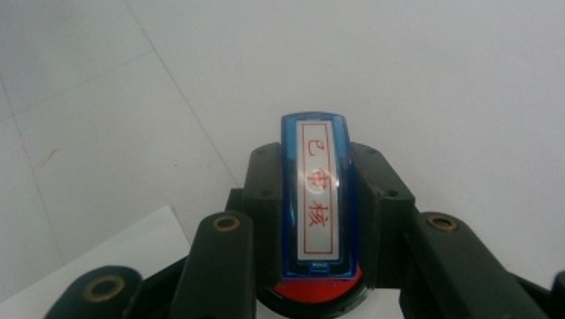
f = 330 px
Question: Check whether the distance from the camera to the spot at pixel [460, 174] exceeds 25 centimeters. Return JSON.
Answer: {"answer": false}

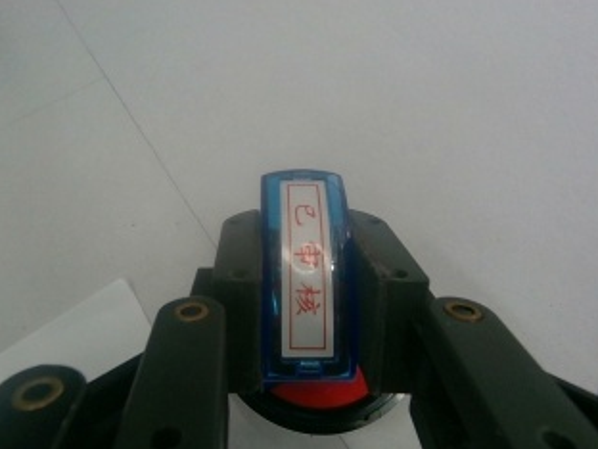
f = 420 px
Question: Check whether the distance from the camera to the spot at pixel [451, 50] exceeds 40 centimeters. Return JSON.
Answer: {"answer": false}

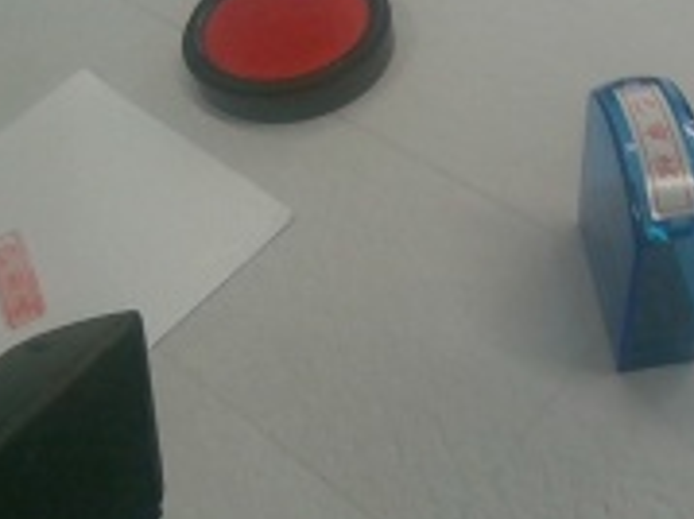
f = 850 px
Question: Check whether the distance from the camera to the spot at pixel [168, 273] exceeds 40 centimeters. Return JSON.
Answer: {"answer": false}

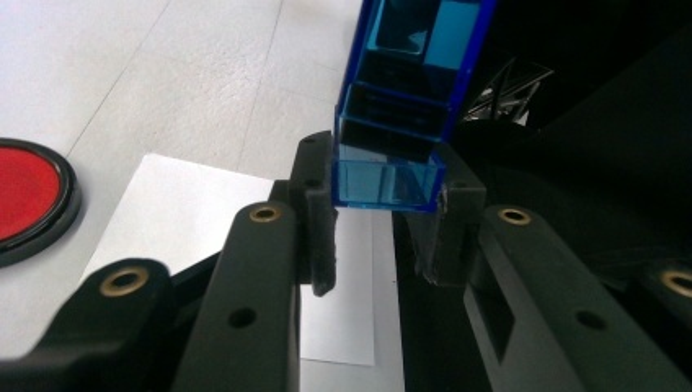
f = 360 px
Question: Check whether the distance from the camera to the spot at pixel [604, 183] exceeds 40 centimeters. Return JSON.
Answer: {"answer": false}

